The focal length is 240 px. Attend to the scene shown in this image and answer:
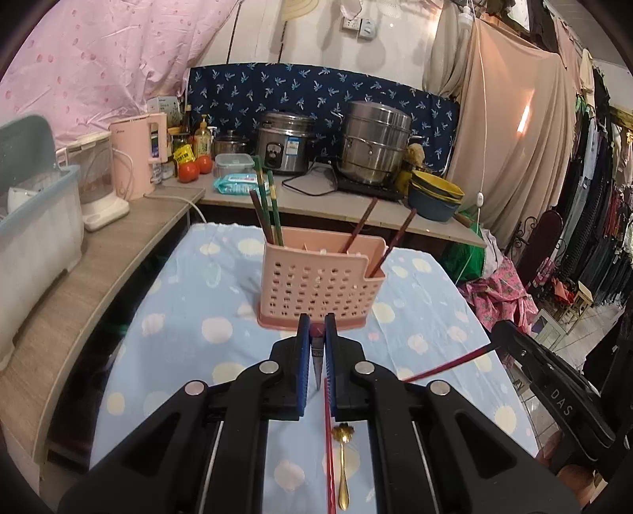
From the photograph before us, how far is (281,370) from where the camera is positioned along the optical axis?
76 mm

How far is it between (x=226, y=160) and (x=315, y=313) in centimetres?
73.8

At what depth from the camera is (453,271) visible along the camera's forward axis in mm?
1002

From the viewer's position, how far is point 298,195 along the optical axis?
0.807m

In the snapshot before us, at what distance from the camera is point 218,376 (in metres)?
0.275

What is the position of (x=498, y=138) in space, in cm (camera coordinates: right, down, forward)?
(96.9, -62.9, 91.3)

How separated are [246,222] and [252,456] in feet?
2.608

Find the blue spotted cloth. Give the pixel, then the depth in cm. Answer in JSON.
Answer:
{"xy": [178, 316], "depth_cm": 33.4}

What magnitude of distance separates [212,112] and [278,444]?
137.0cm

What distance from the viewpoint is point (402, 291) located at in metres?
0.510

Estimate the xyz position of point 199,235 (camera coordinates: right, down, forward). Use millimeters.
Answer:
(-278, -50, 530)

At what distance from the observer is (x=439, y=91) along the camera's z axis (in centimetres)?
97.8

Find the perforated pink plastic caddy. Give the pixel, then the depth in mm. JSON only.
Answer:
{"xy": [316, 284], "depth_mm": 332}

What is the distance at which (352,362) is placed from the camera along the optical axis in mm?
84

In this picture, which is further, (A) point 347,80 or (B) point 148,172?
(A) point 347,80

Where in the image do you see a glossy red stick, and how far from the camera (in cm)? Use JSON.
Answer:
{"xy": [328, 454], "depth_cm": 21.8}

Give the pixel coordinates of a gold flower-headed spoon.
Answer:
[342, 470]

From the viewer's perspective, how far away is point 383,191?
0.910 meters

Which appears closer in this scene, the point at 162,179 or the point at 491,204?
the point at 162,179

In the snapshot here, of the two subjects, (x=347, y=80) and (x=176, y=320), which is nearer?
(x=176, y=320)

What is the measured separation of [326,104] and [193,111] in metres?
0.707
